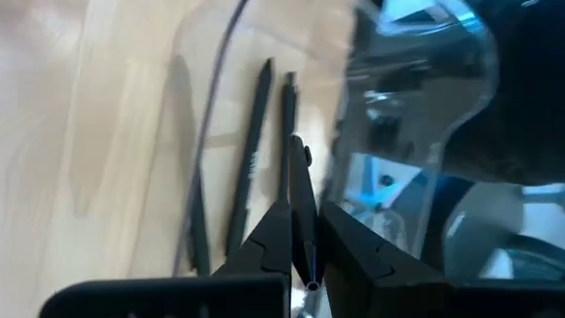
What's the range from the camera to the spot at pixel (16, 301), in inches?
5.9 inches

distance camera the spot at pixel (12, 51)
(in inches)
5.4 inches

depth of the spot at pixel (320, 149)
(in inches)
10.3 inches

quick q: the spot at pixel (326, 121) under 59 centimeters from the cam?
Yes

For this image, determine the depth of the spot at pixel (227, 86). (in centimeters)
20.2 centimeters

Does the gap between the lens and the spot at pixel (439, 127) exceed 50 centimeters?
No

